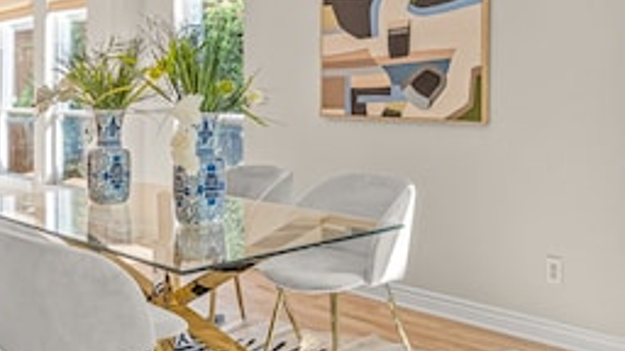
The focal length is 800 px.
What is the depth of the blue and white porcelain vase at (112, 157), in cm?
311.1
